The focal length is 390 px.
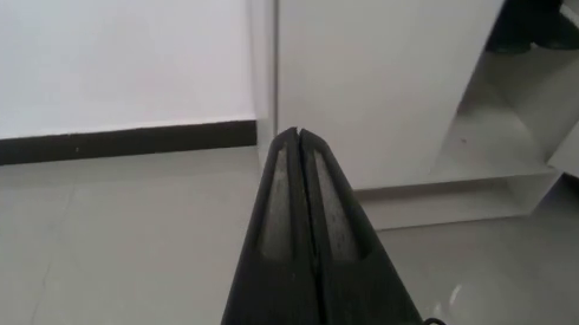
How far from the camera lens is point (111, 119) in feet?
2.644

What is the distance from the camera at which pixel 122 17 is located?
66.9 cm

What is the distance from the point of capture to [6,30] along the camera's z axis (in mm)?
649

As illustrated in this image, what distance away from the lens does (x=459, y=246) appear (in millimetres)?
789

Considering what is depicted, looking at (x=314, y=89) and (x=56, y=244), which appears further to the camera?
(x=56, y=244)

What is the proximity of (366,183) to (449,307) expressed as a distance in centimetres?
27.7

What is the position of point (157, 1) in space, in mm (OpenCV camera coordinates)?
(-235, -285, 662)

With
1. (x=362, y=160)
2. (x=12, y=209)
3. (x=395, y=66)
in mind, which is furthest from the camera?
(x=12, y=209)

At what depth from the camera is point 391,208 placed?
0.812 m

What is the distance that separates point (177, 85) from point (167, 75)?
0.102 feet

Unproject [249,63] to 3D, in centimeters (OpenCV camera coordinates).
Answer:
(-8.2, -20.1, 77.0)

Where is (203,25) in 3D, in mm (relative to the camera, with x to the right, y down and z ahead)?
(-161, -256, 703)

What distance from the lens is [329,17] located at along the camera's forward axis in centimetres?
44.0

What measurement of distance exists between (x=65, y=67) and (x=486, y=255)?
0.902 m

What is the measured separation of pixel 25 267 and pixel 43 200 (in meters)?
0.153

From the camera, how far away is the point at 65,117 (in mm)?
783

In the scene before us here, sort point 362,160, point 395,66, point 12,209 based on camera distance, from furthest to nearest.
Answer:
point 12,209 → point 362,160 → point 395,66

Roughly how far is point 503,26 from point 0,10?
82.6 cm

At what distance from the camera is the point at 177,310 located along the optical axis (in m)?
0.659

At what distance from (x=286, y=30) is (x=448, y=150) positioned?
0.451 metres

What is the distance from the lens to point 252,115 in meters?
0.853

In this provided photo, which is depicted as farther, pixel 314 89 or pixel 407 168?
pixel 407 168

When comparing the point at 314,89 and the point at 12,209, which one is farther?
the point at 12,209
